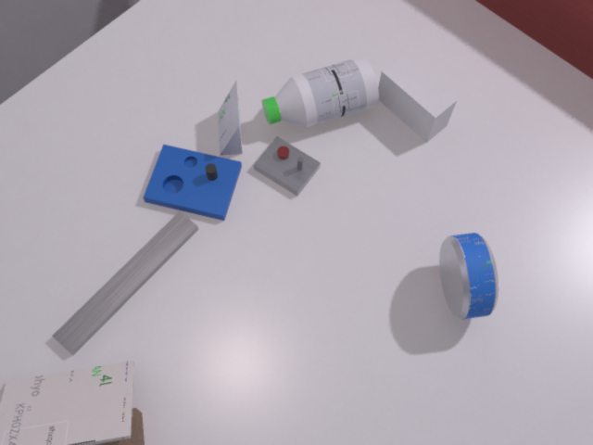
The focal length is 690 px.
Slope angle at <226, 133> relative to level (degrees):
67
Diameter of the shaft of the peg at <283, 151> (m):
0.014
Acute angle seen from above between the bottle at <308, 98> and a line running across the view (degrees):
20
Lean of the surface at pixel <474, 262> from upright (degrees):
87
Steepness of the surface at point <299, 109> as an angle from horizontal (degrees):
59
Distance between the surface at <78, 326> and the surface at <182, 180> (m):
0.195
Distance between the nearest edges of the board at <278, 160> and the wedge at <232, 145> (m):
0.023
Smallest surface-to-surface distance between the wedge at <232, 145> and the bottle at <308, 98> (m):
0.027
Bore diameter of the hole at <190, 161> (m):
0.015
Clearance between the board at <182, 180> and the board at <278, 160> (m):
0.014
